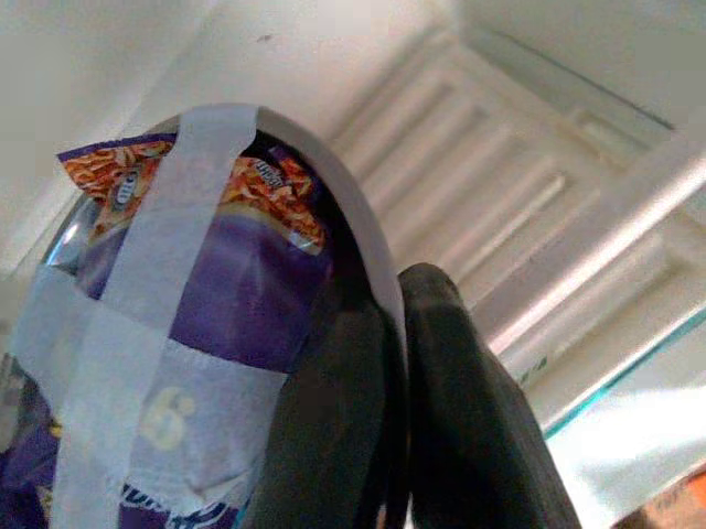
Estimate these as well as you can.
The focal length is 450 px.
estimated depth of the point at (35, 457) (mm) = 111
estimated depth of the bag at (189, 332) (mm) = 91
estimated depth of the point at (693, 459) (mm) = 355
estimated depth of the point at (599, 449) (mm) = 386
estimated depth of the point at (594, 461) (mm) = 387
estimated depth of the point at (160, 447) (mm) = 86
